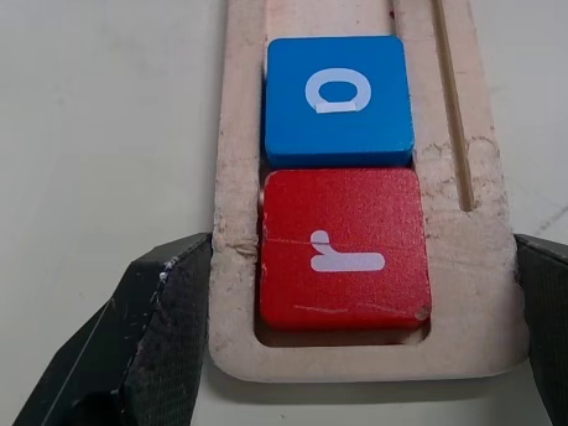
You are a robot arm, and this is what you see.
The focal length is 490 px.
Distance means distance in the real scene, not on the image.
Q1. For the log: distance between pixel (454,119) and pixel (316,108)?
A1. 3.1 centimeters.

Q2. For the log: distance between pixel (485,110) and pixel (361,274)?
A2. 4.7 centimeters.

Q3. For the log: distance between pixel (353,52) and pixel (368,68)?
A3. 0.5 centimeters.

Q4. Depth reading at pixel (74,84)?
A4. 12.1 centimeters.

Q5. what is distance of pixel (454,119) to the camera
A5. 10.3 centimeters.

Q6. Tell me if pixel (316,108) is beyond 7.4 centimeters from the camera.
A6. Yes.

